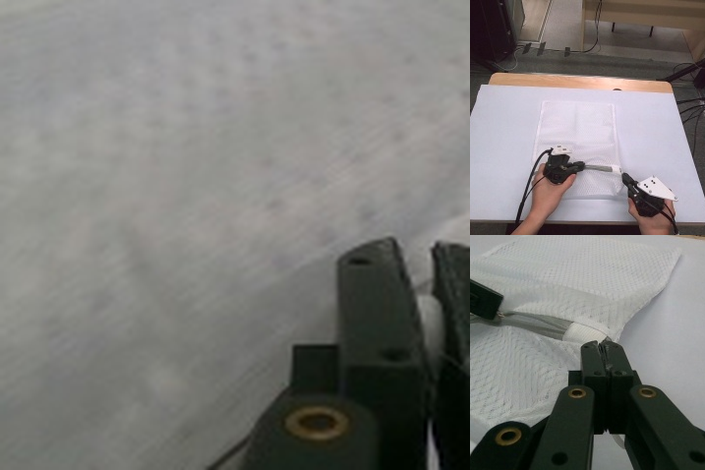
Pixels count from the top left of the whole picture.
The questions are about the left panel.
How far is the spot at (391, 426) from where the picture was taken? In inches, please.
3.1 in

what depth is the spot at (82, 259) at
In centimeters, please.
12.1 cm

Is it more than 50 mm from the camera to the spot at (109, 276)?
yes

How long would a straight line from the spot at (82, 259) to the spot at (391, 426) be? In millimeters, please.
61 mm

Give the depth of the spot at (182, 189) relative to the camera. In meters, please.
0.138 m

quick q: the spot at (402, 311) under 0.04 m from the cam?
no

